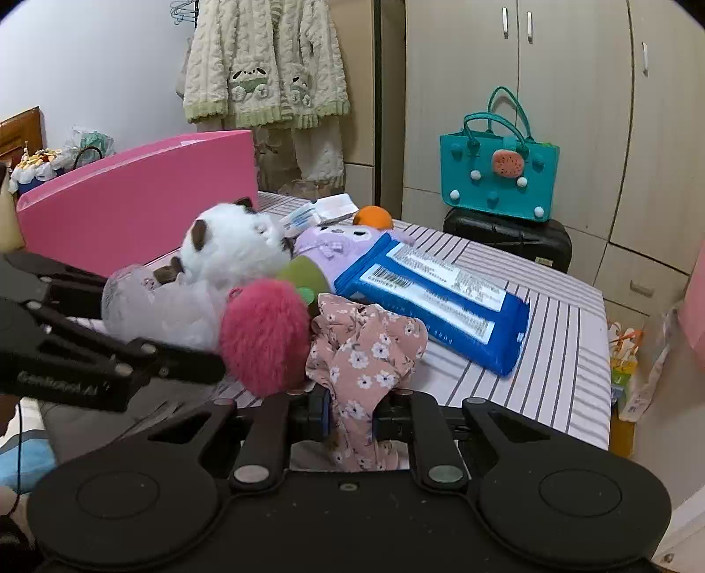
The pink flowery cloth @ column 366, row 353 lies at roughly 11 cm from the camera.
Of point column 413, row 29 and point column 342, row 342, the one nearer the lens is point column 342, row 342.
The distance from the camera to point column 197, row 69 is 69 cm.
